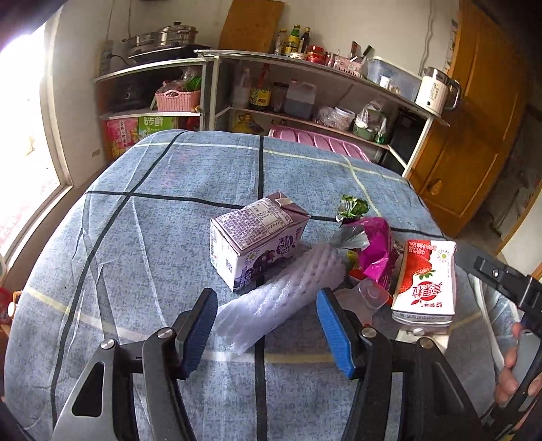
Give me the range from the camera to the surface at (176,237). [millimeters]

~184 millimeters

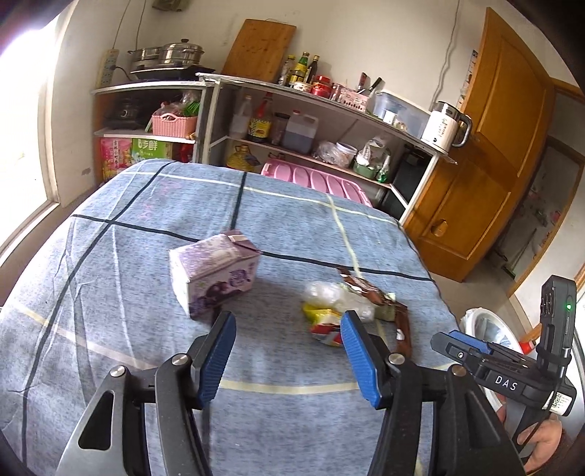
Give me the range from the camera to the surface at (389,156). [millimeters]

~1069 millimeters

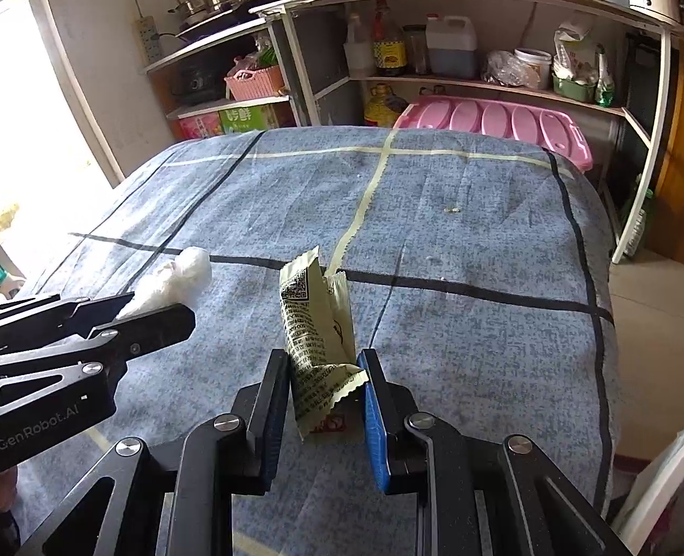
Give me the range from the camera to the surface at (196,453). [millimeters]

~61 millimeters

